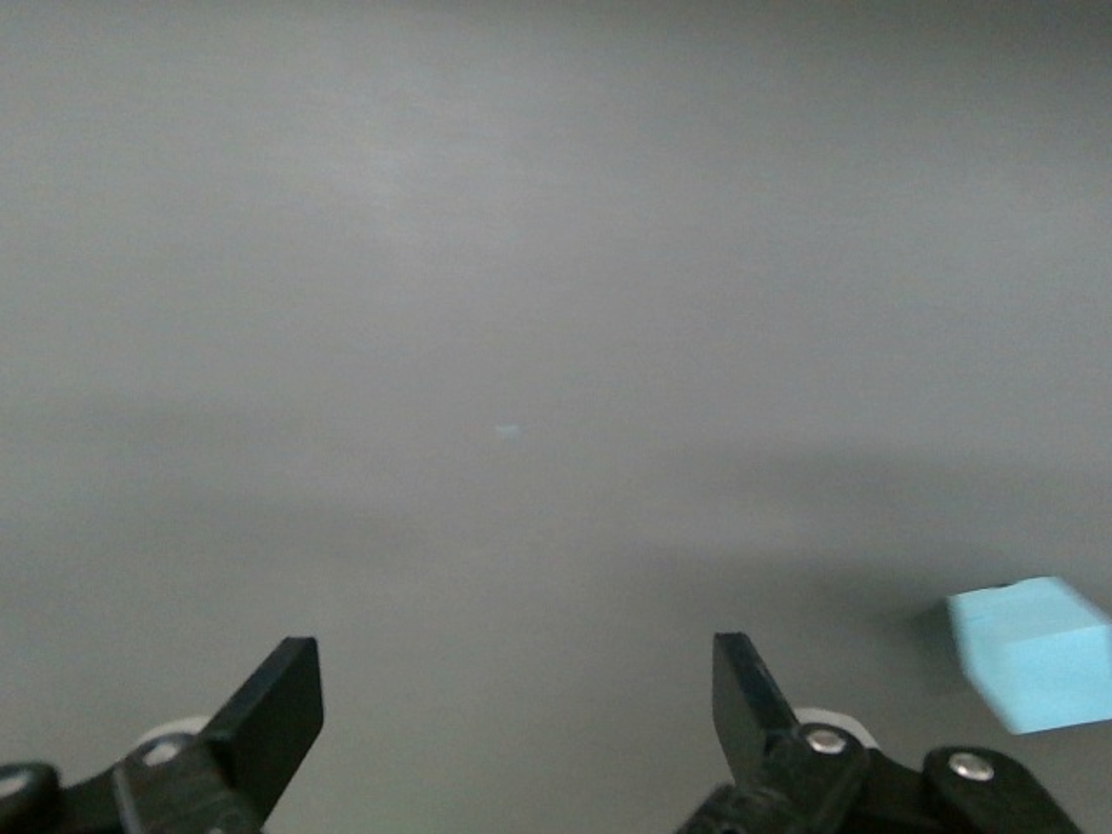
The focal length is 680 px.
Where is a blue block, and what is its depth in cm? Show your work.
Position in the image: (1032, 638)
Opposite edges: (1023, 580), (1052, 727)
Size in the image = √((1052 − 1023)² + (727 − 580)²) = 150 px
Real size ≈ 8.6 cm
Distance from the camera = focal length × real size ÷ size in the image = 680 × 8.6 ÷ 150 = 39.0 cm
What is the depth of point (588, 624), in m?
0.468
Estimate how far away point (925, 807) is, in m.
0.097
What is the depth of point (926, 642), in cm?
44.0
